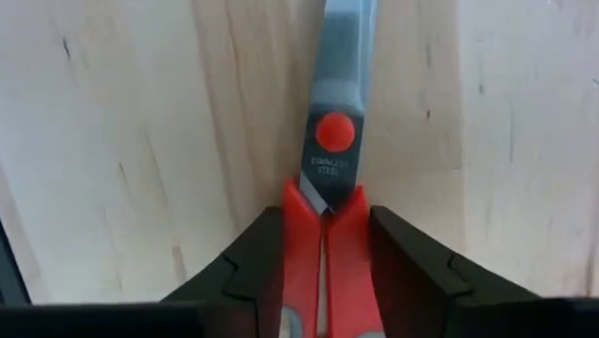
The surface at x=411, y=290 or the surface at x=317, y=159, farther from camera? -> surface at x=317, y=159
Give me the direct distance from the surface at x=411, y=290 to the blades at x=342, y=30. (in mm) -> 61
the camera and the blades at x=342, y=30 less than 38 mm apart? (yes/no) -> no
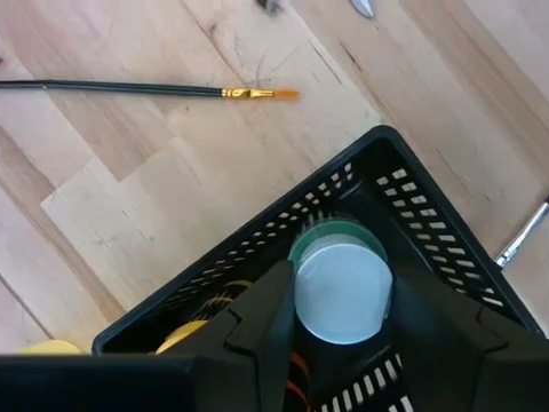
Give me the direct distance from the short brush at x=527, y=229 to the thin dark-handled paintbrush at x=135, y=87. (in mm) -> 224
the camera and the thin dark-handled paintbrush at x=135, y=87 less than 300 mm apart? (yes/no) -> yes
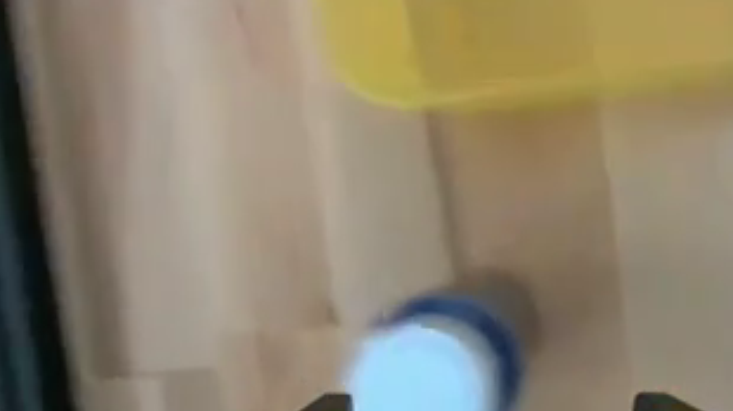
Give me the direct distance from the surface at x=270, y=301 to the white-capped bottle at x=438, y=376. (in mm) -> 120
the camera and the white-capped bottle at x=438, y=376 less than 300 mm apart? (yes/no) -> yes
